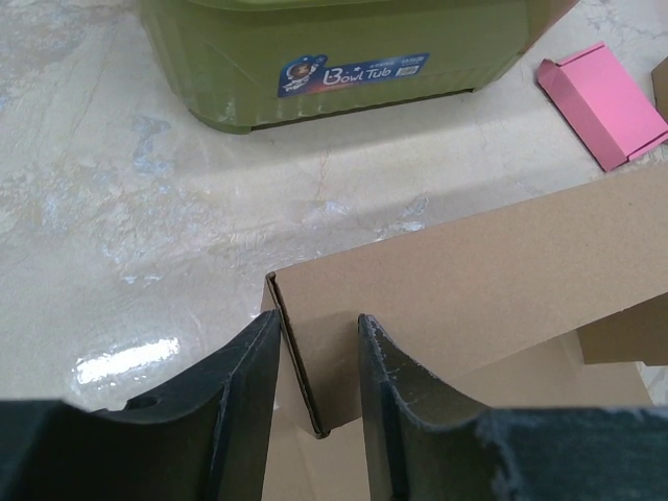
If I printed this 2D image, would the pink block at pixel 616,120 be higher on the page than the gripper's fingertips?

Yes.

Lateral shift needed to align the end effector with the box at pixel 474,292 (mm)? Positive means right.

61

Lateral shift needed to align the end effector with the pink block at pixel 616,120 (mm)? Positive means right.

300

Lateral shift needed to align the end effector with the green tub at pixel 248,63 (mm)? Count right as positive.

-49

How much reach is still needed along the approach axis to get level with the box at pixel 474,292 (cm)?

1.5

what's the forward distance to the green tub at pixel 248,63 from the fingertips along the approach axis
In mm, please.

180

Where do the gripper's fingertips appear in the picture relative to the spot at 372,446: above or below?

Above.

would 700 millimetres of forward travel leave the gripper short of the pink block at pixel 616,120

No.

